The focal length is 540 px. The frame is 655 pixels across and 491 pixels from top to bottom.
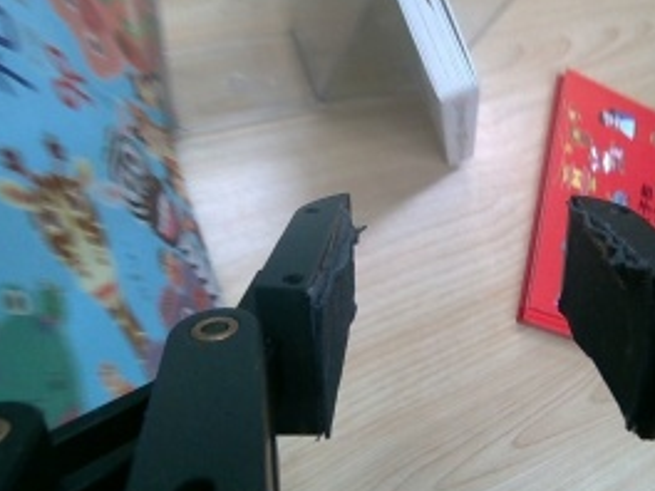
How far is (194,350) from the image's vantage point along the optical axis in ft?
0.229

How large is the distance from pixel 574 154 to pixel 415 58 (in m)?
0.175

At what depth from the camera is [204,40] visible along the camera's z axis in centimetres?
30.0

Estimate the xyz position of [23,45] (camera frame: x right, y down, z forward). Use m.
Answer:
(-0.091, -0.061, 0.176)

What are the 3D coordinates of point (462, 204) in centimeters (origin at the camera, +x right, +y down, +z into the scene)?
(8.0, -2.4, 31.0)

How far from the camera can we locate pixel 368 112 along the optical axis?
12.24 inches

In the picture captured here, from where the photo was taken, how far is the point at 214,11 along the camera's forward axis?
0.305 m

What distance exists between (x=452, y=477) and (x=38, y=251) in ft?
0.725

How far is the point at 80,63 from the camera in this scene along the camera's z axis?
0.208 meters

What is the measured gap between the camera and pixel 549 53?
0.351 meters

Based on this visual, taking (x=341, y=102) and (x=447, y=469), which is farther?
(x=341, y=102)

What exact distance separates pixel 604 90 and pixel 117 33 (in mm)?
294

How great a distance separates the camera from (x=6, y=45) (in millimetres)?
166

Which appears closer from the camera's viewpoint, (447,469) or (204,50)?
(447,469)

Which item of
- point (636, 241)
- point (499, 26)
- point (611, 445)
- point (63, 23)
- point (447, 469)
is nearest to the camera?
point (636, 241)

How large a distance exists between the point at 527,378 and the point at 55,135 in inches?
9.96

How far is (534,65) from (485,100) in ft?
0.169

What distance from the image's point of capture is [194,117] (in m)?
0.289

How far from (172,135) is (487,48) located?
0.672 feet

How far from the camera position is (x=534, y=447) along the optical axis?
11.27 inches

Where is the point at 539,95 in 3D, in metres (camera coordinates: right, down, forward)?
(0.142, -0.100, 0.341)

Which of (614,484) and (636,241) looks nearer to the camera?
(636,241)

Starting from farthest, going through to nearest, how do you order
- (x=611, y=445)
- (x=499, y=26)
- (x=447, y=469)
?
(x=499, y=26) → (x=611, y=445) → (x=447, y=469)
